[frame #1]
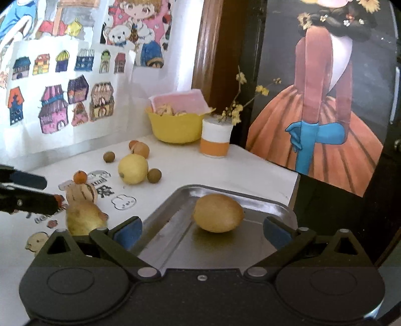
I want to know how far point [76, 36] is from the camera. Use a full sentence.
Relative to the camera, point [76, 36] sits at a depth of 269 mm.
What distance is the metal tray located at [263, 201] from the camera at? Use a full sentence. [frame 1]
The camera sees the metal tray located at [263, 201] at a depth of 308 mm.
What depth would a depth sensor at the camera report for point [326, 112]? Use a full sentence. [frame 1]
Point [326, 112] sits 579 mm from the camera.
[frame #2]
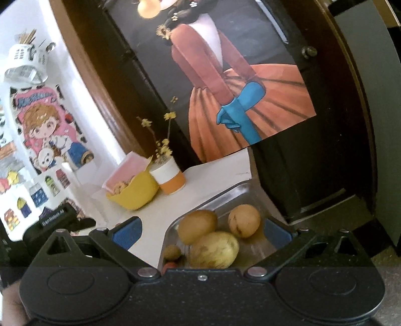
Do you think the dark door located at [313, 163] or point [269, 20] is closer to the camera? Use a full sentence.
Of the dark door located at [313, 163] and point [269, 20], the camera is closer to point [269, 20].
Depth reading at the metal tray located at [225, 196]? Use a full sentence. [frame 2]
As far as I can tell, the metal tray located at [225, 196] is 361 mm from the camera.
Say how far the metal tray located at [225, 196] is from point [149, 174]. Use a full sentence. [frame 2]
The distance from the metal tray located at [225, 196] to point [149, 174] is 295 mm.
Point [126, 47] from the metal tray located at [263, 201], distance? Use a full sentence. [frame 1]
The distance from point [126, 47] to the metal tray located at [263, 201] is 517 mm.
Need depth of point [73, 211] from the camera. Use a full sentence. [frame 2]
The distance from the camera to point [73, 211] is 185 mm.
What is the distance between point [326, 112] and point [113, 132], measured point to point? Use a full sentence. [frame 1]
distance from point [326, 112] to point [113, 132] is roughly 745 mm
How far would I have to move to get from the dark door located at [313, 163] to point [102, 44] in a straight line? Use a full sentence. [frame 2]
The dark door located at [313, 163] and point [102, 44] are 1177 mm apart.
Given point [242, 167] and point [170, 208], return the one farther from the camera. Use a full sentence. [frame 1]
Of the two, point [242, 167] and point [170, 208], the farther is point [242, 167].
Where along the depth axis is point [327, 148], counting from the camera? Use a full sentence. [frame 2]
The photo places point [327, 148] at a depth of 752 mm.
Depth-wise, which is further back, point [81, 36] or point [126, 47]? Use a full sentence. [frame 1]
Measured from the camera, the farther of point [81, 36] and point [126, 47] is point [126, 47].
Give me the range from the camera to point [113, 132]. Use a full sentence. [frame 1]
The z-distance from the camera to point [113, 132] is 487 mm.
